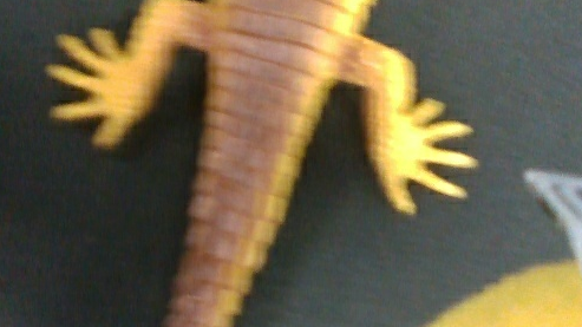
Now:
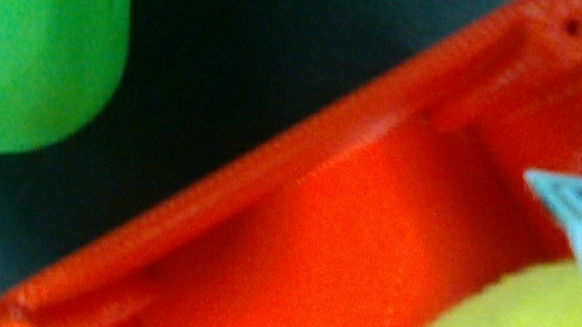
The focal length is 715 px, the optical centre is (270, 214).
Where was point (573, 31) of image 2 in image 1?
out of view
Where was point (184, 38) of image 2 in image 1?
out of view
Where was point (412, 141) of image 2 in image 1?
out of view
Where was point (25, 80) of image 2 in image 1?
out of view
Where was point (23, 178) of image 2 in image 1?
out of view
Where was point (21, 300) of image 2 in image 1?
out of view
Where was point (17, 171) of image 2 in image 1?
out of view
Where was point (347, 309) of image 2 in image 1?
out of view
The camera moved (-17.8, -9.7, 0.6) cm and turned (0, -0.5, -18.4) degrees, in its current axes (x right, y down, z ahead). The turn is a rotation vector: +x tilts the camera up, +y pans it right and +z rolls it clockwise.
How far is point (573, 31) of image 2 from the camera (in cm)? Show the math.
Same point in image 1: out of view, so can't triangulate
Depth ~ 9.8 cm
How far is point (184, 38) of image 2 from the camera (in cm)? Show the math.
Same point in image 1: out of view, so can't triangulate
Depth ~ 18.1 cm
